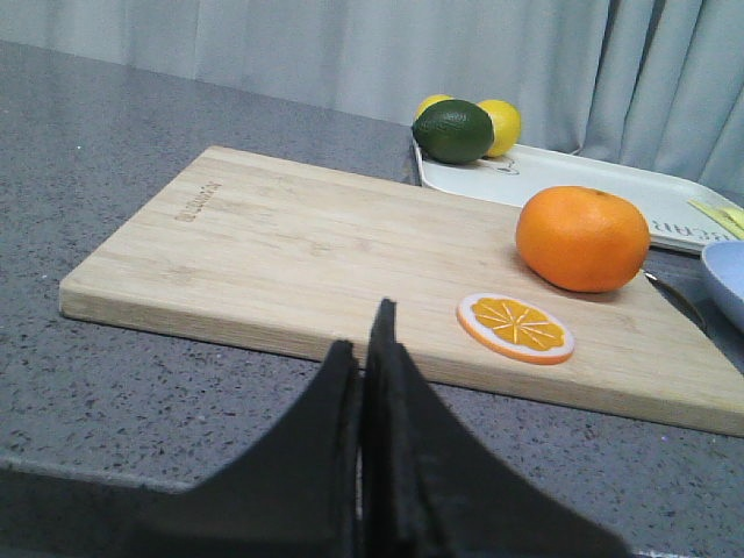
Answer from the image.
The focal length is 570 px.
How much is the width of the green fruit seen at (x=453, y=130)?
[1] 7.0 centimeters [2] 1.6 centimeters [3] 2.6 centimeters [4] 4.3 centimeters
1
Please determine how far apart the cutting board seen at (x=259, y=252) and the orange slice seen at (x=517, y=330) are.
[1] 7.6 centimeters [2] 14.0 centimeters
2
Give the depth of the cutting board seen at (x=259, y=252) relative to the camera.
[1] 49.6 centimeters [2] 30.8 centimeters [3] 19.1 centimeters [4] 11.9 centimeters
2
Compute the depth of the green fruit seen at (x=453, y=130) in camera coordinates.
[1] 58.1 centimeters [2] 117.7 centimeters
1
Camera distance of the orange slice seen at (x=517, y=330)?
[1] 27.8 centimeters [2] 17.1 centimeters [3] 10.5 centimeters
1
